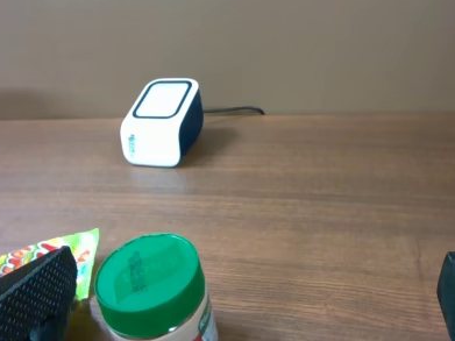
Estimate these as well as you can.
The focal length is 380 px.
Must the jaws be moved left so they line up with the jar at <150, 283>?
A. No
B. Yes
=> B
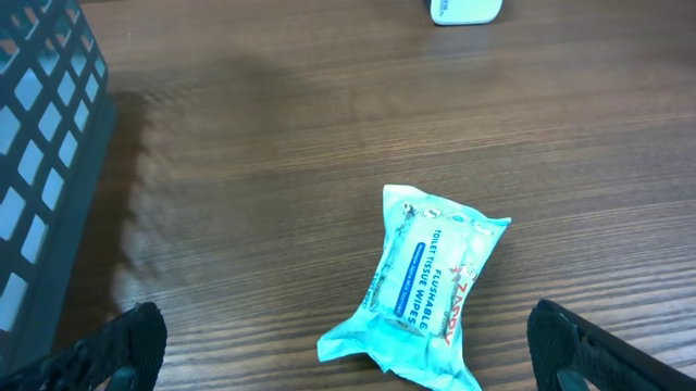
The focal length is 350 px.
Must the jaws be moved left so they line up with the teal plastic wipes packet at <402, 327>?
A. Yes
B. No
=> B
